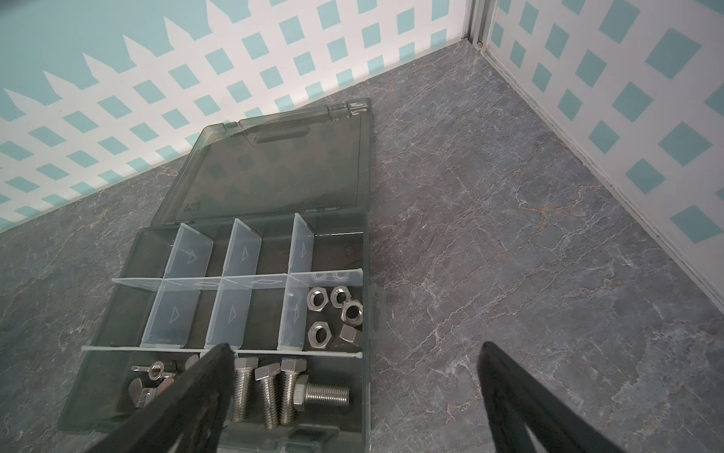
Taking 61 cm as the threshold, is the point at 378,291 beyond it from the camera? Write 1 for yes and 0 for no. 0
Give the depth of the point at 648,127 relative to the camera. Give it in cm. 26
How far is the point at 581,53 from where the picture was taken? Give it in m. 0.30
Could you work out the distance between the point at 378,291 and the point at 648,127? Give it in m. 0.32
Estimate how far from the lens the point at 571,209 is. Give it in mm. 273
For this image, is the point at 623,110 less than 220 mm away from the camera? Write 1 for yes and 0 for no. 0
